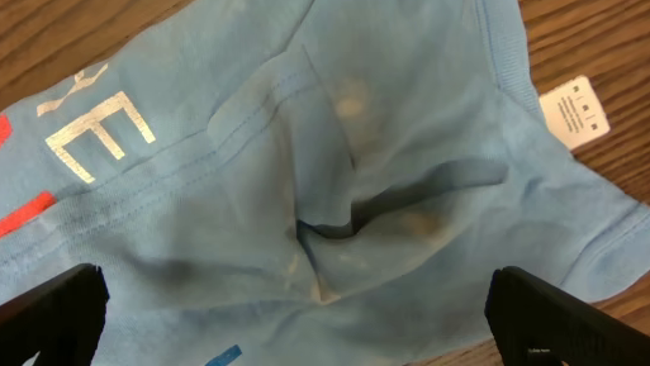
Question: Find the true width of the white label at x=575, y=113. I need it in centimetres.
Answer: 2.3 centimetres

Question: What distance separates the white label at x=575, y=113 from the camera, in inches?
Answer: 6.7 inches

